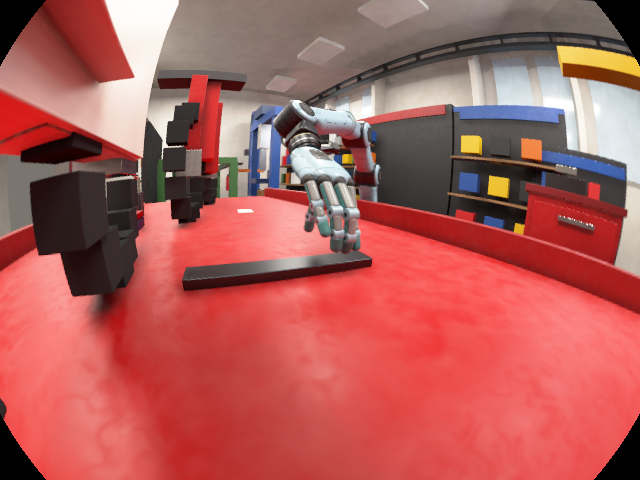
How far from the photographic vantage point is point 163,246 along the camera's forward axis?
0.435m

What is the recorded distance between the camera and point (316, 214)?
315 millimetres

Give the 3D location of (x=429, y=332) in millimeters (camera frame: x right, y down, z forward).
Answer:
(122, 103, 208)

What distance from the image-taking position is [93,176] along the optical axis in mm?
124

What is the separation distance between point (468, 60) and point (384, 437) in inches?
191.31

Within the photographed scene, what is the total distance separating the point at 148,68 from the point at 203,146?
608 millimetres

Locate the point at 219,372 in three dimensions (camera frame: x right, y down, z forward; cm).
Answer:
(-8.3, 10.9, 14.5)

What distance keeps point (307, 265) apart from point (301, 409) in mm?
236

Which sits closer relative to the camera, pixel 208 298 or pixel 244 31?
pixel 208 298

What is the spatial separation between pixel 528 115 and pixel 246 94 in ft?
24.736

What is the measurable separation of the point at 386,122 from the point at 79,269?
13.353 feet

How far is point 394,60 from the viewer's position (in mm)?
3467

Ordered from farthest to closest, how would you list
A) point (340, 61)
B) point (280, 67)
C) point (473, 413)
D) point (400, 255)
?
point (280, 67) → point (340, 61) → point (400, 255) → point (473, 413)

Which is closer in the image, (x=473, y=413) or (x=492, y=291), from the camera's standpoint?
(x=473, y=413)

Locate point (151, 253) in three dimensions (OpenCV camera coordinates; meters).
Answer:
(-0.371, 0.030, 0.383)

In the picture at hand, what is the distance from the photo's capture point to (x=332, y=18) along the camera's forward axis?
2.508 meters

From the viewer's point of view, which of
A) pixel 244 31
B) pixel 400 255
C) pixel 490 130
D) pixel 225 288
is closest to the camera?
pixel 225 288

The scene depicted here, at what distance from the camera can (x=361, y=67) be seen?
14.351 ft

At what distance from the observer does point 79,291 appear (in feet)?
0.467

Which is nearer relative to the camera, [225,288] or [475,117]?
[225,288]

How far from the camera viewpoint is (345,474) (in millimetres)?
73

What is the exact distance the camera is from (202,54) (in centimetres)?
331.8

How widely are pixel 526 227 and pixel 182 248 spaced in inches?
73.74
